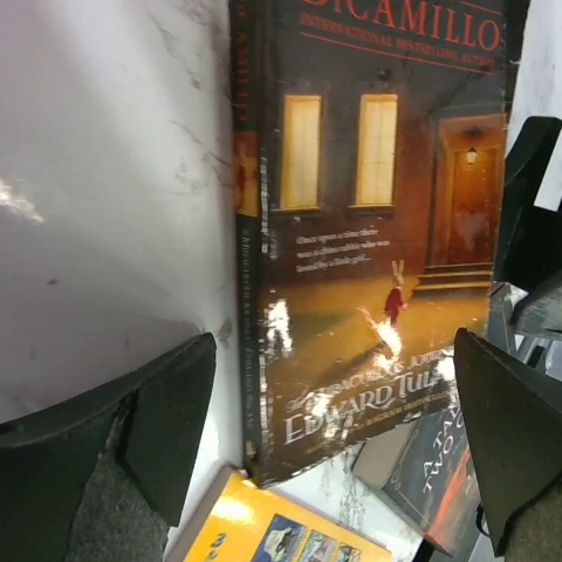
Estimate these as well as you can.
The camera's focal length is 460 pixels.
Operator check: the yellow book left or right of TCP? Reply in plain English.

Aligning the TCP with the yellow book requires a shift to the left.

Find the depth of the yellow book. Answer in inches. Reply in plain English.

The camera depth at the yellow book is 7.0 inches.

